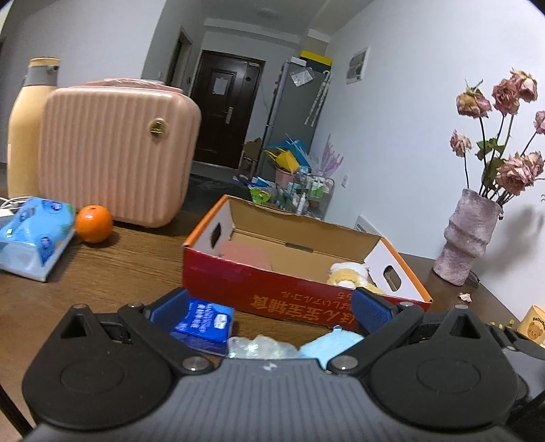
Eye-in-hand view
Given the spot at (231, 215) and the spot at (355, 323), return the one farther from the camera. the spot at (231, 215)
How far is the spot at (386, 158) from where the picture was taken in cm? Roughly is fine. Don't use digits. one hundred thirty-two centimetres
Please report the distance between the lens and the spot at (294, 60). Answer in cm. Roughly is fine. Don't use digits. two hundred forty-two centimetres
What's the as-the-crow-flies distance from the spot at (294, 60) to the spot at (355, 323) in cm? Roughly is fine. Don't use digits. two hundred ninety-three centimetres
Checking: how far is the spot at (364, 89) from my camera right now in cm? Roughly is fine. Don't use digits. one hundred sixty-eight centimetres
Could you work out the distance between the spot at (386, 158) and the spot at (341, 24) in cm? Roughly is fine. Don't use digits. two hundred thirty-three centimetres
Any idea how far the spot at (364, 89) is from the spot at (231, 215) in cm? Roughly is fine. Don't use digits. one hundred seventy-nine centimetres
